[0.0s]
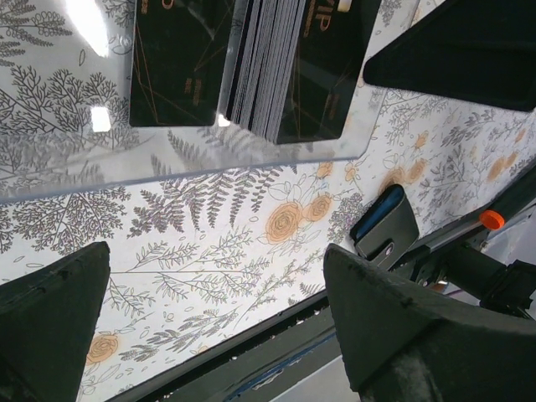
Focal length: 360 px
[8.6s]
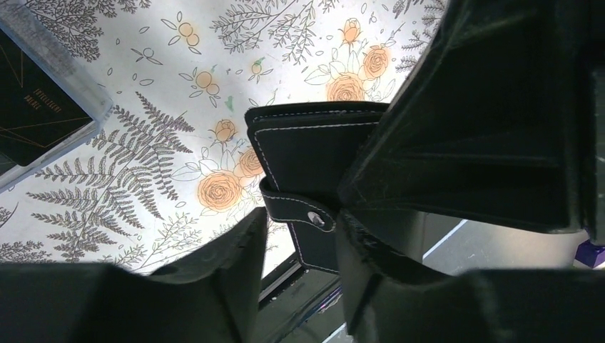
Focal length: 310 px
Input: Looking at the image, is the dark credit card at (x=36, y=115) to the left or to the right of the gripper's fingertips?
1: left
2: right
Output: 1: left
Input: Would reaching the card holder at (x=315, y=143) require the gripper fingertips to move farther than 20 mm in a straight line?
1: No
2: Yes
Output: 2: Yes
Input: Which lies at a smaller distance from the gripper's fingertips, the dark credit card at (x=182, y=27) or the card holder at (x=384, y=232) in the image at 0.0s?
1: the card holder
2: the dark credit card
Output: 2: the dark credit card
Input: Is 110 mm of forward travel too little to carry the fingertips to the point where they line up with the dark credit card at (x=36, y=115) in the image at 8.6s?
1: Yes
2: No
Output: 2: No
